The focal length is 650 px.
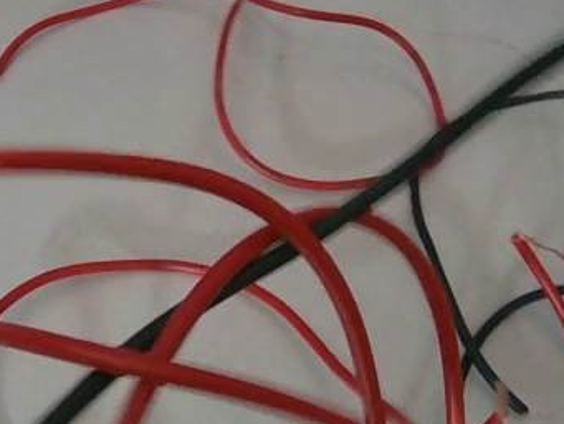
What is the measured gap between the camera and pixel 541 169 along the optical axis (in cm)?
23.4

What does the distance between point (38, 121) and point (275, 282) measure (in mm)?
104

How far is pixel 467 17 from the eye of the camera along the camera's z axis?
28.9 centimetres

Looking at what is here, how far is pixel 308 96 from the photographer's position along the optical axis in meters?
0.246

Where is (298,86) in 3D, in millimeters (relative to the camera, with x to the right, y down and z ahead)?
(6, -47, 250)

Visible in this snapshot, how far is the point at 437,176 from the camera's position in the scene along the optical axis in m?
0.227

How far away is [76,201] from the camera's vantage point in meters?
0.203

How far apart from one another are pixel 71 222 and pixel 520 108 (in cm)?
17.0

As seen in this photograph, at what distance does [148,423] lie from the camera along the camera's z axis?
0.160m

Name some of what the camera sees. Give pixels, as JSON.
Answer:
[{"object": "black cable", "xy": [366, 199]}]

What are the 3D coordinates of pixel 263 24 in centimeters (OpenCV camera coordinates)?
(-0.8, -7.7, 27.3)

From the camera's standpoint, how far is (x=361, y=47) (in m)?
0.269

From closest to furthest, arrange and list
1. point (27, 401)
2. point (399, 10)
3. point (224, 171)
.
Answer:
point (27, 401), point (224, 171), point (399, 10)

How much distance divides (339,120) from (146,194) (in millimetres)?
77

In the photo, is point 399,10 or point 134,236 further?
point 399,10

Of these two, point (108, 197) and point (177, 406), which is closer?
point (177, 406)

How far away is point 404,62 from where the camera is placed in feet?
0.873

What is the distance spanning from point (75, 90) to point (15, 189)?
51 millimetres
